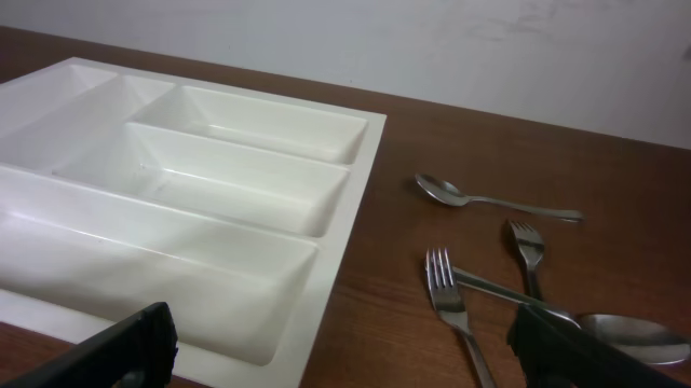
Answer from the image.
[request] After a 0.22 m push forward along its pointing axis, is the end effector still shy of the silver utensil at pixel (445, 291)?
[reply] no
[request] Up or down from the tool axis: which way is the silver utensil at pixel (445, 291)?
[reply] down
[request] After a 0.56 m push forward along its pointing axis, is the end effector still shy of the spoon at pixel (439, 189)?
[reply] no
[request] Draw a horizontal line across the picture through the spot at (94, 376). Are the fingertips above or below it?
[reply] above
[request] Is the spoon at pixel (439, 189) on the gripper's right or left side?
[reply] right
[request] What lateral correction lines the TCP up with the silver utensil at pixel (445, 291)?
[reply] right: 3.3 in
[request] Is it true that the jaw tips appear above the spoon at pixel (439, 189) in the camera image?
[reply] no
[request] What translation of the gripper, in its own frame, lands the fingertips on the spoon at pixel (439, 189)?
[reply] right: 4.0 in, down: 3.2 in, forward: 10.7 in
